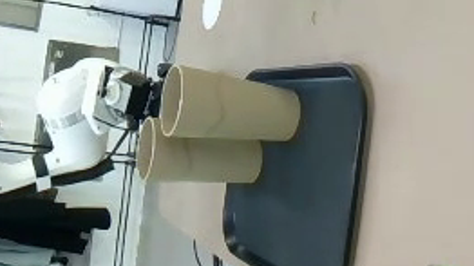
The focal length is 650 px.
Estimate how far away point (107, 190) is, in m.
4.663
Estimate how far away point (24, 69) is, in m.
4.461
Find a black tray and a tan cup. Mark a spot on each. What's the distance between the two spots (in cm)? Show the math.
Black tray: at (288, 223), depth ≈ 78.6 cm
Tan cup: at (203, 102), depth ≈ 74.0 cm
Gap across the image ≈ 18.2 cm
Depth gap = 78.6 − 74.0 = 4.6 cm
Total distance = √(gap across the image² + depth gap²) = √(18.2² + 4.6²) = 18.8 cm
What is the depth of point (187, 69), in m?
0.752
